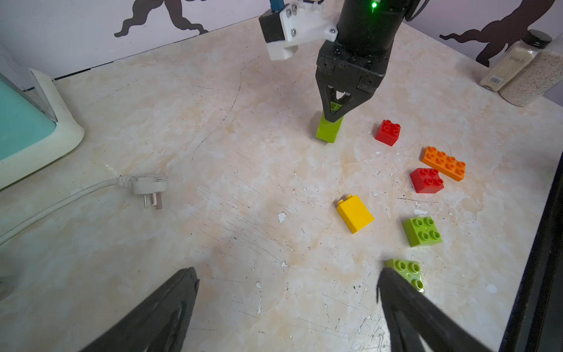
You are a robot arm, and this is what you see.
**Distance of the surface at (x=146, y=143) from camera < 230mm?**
No

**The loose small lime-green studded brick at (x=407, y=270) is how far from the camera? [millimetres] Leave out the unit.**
229

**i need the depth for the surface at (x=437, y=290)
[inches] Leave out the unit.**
9.4

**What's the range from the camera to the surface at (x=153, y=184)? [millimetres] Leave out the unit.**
237

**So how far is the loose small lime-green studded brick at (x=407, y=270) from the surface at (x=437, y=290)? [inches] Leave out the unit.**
2.0

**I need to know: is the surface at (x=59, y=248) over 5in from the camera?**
Yes

